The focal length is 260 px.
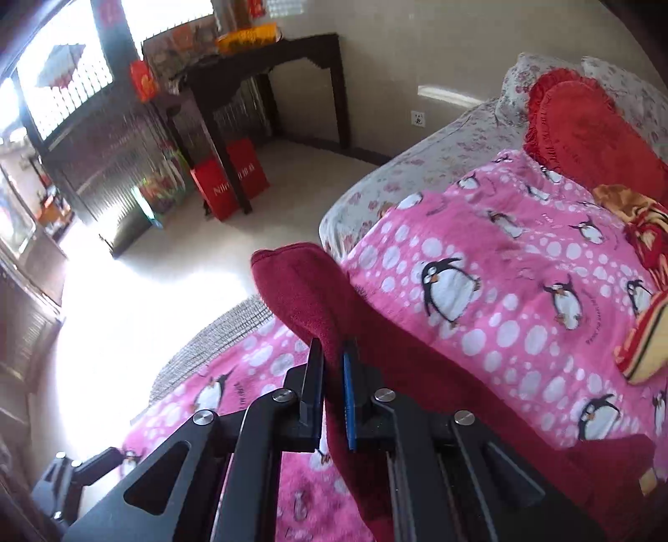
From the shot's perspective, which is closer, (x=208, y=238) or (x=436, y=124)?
(x=436, y=124)

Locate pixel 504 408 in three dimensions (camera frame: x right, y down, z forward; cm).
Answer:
(12.2, 9.3, 13.8)

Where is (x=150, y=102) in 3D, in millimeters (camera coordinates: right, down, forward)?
(-1189, -1148, 1024)

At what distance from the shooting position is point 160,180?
1314mm

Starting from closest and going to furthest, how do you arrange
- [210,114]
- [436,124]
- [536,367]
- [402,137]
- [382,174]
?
1. [536,367]
2. [382,174]
3. [210,114]
4. [436,124]
5. [402,137]

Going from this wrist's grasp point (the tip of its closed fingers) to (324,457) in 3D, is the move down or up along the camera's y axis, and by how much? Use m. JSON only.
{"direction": "down", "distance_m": 0.087}

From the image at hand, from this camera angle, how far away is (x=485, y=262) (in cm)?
19.3

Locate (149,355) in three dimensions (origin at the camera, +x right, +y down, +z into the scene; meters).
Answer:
(-0.814, 0.328, 0.874)

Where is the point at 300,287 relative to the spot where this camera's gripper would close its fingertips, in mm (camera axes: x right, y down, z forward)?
(-19, -33, 1)

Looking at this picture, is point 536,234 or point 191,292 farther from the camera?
point 191,292

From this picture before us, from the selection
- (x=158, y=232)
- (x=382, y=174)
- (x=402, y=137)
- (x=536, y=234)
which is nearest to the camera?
(x=536, y=234)

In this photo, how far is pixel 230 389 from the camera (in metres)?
0.197

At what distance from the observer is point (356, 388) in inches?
3.26

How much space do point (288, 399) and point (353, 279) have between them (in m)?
0.188

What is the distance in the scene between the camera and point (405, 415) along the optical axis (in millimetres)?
68

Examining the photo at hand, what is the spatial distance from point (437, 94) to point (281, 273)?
1234 mm

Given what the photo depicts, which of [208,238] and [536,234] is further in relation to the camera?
[208,238]

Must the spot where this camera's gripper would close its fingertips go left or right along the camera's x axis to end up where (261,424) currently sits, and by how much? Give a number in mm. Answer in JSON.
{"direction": "left", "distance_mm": 22}

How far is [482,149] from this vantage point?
42.2 cm

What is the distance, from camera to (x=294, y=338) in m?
0.223

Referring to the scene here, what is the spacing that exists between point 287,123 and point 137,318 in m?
1.750

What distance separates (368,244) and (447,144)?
371mm

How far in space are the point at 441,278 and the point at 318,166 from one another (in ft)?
4.648

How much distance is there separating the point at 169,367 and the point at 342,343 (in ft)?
0.861

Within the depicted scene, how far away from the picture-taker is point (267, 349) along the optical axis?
0.221m

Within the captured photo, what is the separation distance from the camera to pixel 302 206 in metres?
1.224

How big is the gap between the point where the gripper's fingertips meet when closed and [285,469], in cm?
10.8
